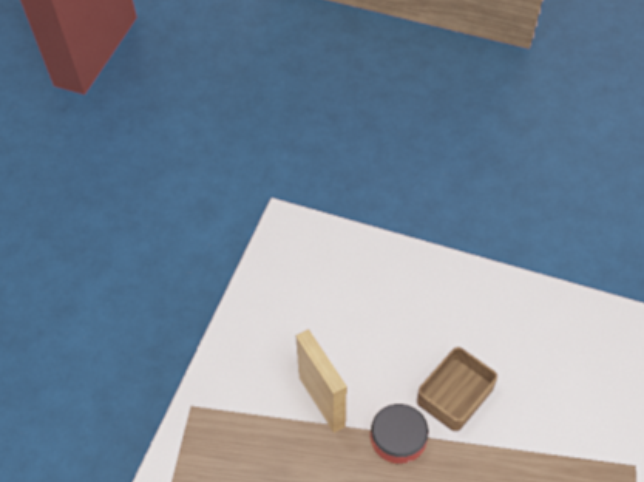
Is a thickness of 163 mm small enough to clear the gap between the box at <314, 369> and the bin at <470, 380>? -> no
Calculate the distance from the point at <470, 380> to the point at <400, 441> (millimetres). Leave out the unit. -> 162
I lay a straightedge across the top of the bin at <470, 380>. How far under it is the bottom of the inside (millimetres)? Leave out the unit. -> 36
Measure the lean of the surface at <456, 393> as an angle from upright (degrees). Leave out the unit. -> 90
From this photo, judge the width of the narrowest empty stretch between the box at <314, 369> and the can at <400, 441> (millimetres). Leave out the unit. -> 37
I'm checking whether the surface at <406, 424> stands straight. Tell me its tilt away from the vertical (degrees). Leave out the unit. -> 90
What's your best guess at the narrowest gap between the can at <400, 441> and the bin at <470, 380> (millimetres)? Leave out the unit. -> 17
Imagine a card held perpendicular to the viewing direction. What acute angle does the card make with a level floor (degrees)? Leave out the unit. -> 35
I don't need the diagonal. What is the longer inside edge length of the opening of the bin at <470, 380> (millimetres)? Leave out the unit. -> 97
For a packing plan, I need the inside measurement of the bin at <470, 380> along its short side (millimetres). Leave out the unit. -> 75
